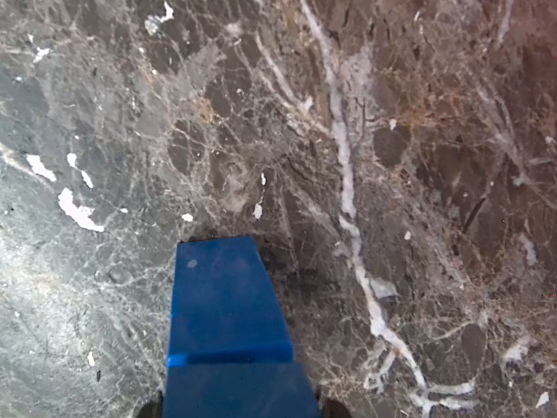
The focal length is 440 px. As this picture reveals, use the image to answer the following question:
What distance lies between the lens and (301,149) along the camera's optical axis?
0.181 m

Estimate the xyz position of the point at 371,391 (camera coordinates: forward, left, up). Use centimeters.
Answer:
(21.7, -4.1, -7.8)

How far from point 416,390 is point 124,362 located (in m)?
0.135

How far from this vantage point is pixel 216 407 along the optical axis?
92 mm

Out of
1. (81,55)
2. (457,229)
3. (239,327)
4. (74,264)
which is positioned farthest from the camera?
(457,229)

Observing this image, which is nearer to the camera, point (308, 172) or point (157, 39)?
point (157, 39)

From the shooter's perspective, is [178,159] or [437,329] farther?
[437,329]

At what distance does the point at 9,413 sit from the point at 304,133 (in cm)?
16.7

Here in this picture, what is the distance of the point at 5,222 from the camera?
165 mm

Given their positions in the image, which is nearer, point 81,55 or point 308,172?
point 81,55

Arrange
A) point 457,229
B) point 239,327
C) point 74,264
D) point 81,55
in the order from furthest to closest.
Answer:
point 457,229 → point 74,264 → point 81,55 → point 239,327

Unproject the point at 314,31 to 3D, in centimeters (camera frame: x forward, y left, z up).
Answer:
(16.9, -1.3, 6.5)

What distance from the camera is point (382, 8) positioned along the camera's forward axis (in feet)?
0.565

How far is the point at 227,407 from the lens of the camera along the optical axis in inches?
3.63

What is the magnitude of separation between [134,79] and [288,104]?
6.1 cm

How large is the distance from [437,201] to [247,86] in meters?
0.094

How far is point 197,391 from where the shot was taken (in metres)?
0.096

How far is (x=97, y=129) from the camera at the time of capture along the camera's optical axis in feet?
0.533

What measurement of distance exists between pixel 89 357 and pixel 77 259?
0.042 metres

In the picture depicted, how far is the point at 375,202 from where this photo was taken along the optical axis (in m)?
0.193

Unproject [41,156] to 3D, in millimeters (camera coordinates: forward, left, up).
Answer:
(161, 92, 19)

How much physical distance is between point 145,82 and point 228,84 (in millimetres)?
32

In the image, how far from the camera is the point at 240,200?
7.13 inches
